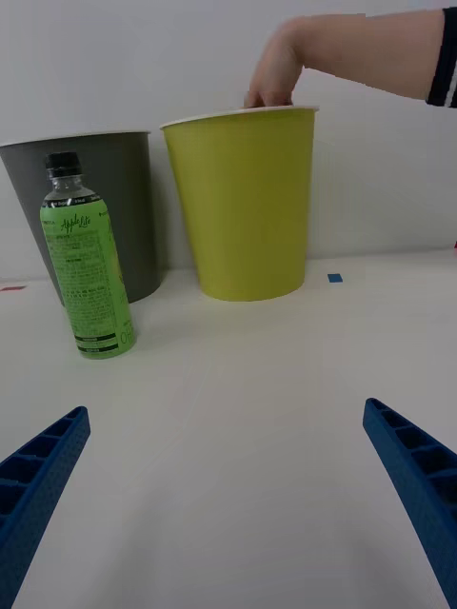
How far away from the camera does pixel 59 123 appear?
0.576m

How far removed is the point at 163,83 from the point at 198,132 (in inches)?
7.61

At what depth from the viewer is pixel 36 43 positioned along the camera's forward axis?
0.529 metres

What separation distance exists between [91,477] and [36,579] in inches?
2.55

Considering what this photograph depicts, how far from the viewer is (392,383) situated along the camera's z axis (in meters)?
0.313

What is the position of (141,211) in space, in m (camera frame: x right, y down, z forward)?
(-0.120, -0.131, 0.523)

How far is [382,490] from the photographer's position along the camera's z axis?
22.1 centimetres

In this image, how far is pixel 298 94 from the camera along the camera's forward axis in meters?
0.547

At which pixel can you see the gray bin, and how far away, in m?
(138, 205), 0.513 m

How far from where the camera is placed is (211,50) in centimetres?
52.5

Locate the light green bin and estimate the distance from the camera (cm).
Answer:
(246,205), 45.0 cm

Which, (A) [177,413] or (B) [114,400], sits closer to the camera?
(A) [177,413]

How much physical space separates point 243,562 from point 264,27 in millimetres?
610

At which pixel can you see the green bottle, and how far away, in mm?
[88, 268], 359 mm

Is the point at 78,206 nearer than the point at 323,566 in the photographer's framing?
No

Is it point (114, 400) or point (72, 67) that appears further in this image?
point (72, 67)

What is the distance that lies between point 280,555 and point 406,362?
21.6 cm

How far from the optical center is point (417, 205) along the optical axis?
2.005 ft

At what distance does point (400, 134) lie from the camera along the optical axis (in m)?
0.565

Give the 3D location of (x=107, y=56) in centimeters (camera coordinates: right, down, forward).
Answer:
(-17.3, -35.9, 53.3)
